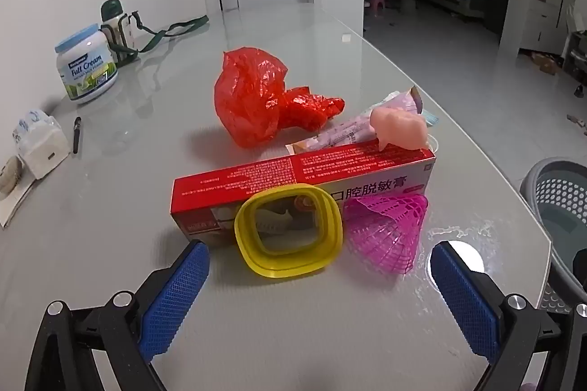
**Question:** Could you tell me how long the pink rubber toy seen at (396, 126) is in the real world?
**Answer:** A ruler laid along the pink rubber toy seen at (396, 126) would read about 4.1 centimeters.

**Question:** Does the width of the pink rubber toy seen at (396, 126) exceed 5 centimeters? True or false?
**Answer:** false

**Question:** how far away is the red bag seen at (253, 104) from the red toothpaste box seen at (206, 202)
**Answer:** Going straight from the red toothpaste box seen at (206, 202) to the red bag seen at (253, 104) covers 10.6 centimeters.

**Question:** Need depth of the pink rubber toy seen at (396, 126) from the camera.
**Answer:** Along the camera's viewing axis, the pink rubber toy seen at (396, 126) is 20.0 centimeters out.

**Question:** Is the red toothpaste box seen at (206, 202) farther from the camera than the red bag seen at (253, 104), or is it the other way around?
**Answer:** Between the red toothpaste box seen at (206, 202) and the red bag seen at (253, 104), the more distant from the lens is the red bag.

